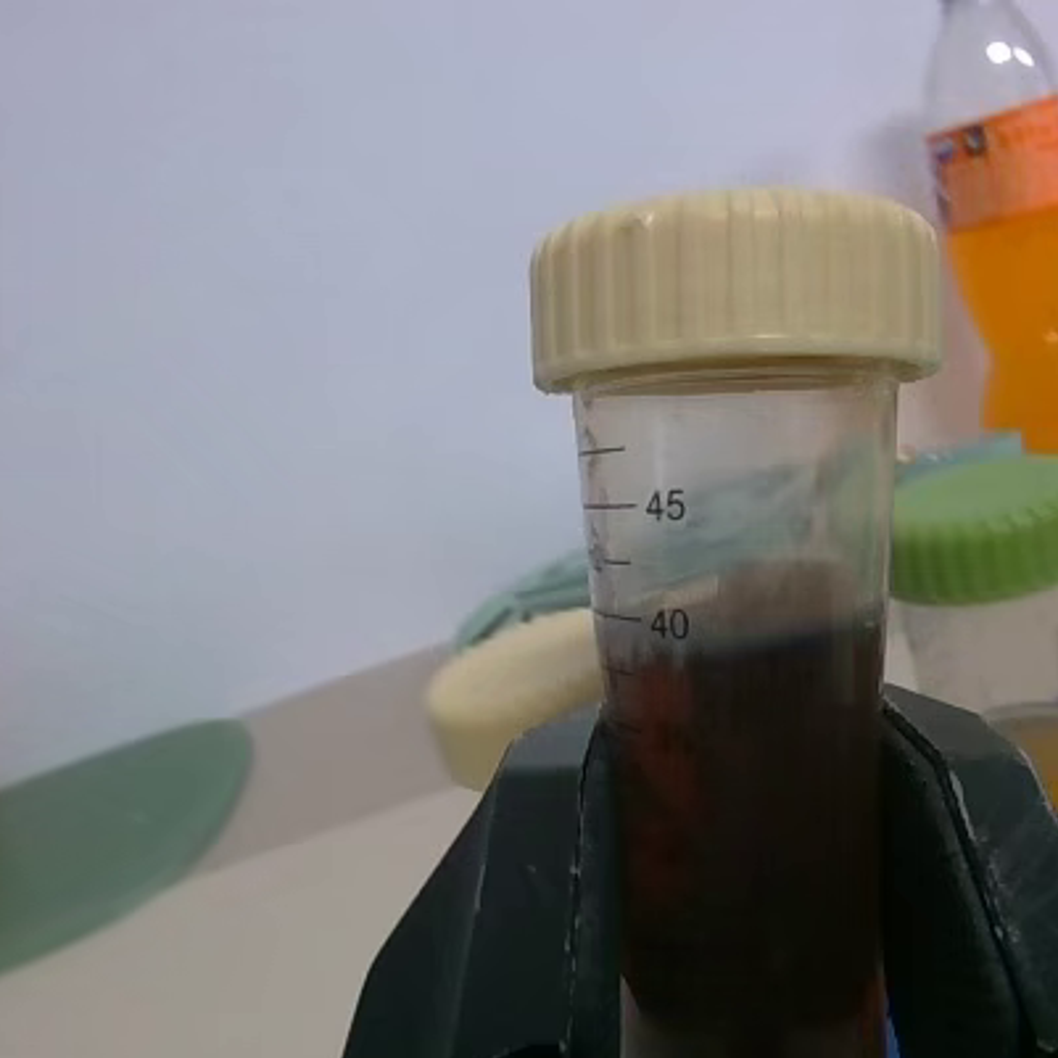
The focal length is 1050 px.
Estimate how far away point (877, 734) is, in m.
0.08
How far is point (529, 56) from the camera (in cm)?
49.7
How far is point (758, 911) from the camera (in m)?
0.08
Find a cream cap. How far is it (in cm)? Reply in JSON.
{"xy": [737, 275], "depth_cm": 7.1}
